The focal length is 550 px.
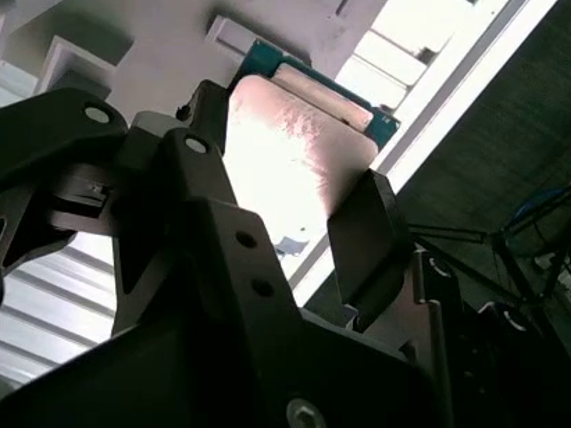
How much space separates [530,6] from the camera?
29.7 cm

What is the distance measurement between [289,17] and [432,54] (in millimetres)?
85

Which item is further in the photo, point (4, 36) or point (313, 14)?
point (313, 14)

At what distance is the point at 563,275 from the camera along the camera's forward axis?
1.147m

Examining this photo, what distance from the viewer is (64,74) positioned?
29.4 cm

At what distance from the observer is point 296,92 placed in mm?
141

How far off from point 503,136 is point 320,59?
1.085m

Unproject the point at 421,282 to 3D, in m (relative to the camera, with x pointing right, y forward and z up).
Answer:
(0.028, 0.115, -0.014)

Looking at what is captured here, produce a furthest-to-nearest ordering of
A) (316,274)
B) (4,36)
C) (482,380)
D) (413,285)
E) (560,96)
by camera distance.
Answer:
(560,96) > (316,274) > (4,36) > (413,285) > (482,380)

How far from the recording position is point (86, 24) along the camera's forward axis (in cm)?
29.0

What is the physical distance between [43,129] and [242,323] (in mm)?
52

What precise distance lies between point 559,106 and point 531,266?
398 mm

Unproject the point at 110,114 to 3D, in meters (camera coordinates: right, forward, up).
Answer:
(-0.036, 0.110, 0.020)

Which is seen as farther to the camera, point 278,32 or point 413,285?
point 278,32

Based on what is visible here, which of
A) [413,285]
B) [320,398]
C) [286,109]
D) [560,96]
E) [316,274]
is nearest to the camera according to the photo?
[320,398]

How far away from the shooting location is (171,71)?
0.307 meters

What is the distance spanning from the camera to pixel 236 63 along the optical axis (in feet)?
1.001

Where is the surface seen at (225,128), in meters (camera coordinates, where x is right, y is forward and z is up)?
(-0.014, 0.129, 0.020)

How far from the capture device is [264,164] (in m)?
0.148

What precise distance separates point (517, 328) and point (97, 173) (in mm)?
89

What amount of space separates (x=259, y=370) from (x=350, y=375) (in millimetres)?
22

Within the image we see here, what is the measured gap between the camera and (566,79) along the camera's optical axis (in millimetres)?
1200

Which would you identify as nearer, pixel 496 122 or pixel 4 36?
pixel 4 36
